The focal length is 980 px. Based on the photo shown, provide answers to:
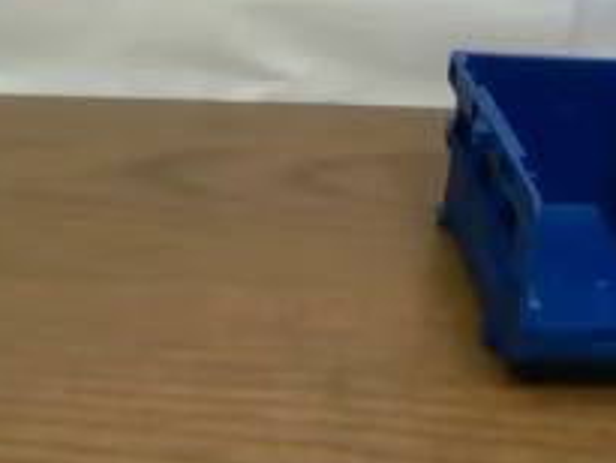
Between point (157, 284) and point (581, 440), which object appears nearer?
point (581, 440)

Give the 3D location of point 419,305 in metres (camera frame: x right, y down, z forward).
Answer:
(0.049, 0.033, 0.439)

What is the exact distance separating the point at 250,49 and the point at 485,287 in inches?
10.05

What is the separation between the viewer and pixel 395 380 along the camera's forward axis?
0.392 meters

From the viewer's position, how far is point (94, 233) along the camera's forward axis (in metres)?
0.471

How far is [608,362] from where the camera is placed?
1.255 ft

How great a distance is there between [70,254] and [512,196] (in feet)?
0.666

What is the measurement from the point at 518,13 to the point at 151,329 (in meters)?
0.321

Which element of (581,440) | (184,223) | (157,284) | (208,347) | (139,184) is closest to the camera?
(581,440)

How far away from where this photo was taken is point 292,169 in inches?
21.45

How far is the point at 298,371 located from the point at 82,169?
203mm

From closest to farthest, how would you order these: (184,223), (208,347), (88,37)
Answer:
1. (208,347)
2. (184,223)
3. (88,37)

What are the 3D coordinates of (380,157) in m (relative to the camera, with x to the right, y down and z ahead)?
(0.040, -0.042, 0.568)

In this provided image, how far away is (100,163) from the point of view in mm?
537

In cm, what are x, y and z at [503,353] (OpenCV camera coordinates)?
(7.6, 4.8, 39.0)

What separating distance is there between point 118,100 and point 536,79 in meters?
0.264

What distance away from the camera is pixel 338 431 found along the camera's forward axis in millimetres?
362

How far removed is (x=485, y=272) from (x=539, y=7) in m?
0.243

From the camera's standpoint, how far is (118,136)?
569mm

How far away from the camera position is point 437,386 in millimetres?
390

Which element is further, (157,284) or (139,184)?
(139,184)

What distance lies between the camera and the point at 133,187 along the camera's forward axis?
0.515 m

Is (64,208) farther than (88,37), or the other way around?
(88,37)
